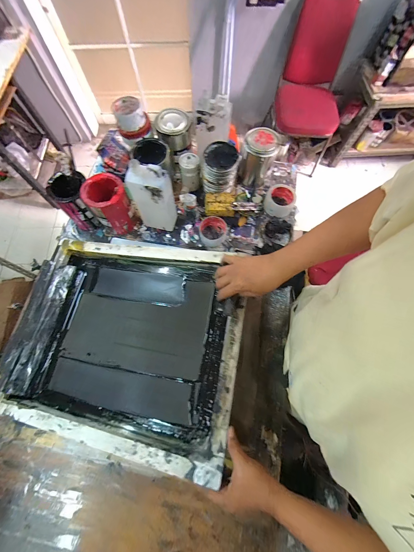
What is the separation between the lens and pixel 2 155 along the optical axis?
50.00 inches

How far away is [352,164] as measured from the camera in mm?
1848

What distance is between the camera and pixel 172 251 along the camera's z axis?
55.7 centimetres

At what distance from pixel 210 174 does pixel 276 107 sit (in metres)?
1.259

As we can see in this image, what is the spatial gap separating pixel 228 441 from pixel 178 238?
0.532 meters

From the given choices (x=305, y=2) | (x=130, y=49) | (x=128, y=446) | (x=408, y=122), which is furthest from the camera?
(x=408, y=122)

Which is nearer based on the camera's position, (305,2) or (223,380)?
(223,380)

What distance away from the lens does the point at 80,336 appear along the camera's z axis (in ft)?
1.873

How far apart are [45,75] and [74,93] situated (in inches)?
10.03

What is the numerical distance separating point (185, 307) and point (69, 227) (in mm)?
501

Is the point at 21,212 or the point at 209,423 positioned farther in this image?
the point at 21,212

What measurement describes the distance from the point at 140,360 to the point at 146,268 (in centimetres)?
24.1

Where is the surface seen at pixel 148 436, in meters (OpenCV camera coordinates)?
(-0.124, 0.341, 0.450)

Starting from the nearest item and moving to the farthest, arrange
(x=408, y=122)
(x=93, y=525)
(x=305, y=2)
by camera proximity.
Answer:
(x=93, y=525) < (x=305, y=2) < (x=408, y=122)

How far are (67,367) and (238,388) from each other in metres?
0.451

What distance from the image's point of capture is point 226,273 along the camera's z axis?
43.3 cm

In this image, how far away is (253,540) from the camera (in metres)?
0.460

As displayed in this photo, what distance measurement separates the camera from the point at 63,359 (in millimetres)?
554

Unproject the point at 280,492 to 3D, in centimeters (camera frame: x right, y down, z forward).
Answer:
(12.7, 37.3, 36.5)

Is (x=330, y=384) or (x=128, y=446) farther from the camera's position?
(x=128, y=446)

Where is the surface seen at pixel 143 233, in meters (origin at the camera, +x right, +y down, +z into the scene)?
(-0.205, -0.138, 0.688)

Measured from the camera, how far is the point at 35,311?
0.549 metres

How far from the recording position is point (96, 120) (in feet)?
6.402
